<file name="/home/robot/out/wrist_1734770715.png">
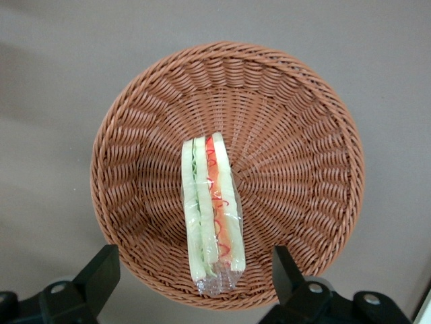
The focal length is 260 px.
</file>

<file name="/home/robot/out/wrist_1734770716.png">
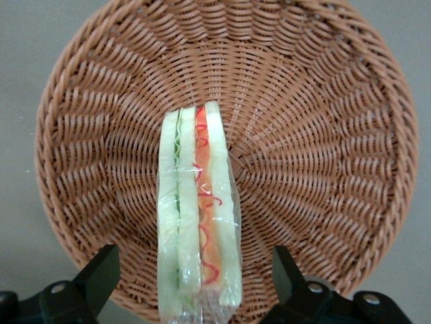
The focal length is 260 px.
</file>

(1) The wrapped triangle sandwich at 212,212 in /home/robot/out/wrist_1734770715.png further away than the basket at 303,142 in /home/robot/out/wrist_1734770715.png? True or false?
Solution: False.
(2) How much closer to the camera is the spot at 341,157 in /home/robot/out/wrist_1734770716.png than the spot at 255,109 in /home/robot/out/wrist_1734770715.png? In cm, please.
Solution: 6.7
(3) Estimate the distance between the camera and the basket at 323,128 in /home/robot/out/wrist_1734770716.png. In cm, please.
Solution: 23.0
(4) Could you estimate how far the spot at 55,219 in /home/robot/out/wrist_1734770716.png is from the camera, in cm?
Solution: 21.6
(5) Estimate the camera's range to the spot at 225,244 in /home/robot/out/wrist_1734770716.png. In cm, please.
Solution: 15.7
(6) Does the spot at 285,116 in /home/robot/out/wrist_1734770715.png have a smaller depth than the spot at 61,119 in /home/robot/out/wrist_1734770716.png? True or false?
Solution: False.
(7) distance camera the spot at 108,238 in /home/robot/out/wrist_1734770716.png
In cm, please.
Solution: 24.2
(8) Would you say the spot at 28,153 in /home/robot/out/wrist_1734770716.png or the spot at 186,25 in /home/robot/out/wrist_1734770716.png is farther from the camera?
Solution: spot at 28,153 in /home/robot/out/wrist_1734770716.png
